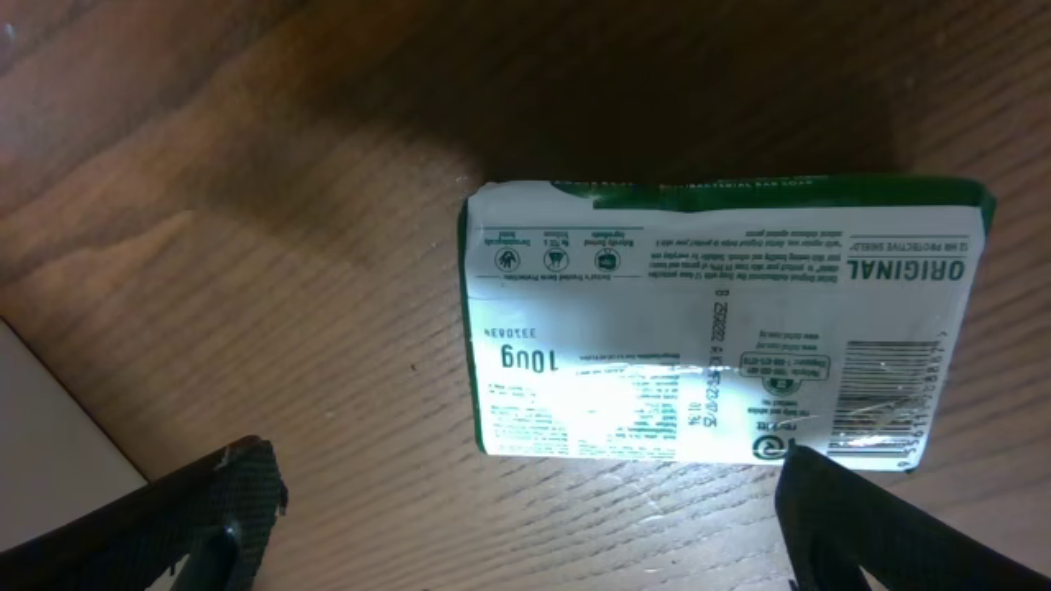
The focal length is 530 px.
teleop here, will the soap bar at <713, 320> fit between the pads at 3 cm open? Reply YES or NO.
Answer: NO
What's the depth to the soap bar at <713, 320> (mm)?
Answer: 94 mm
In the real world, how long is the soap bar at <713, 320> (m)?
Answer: 0.085 m
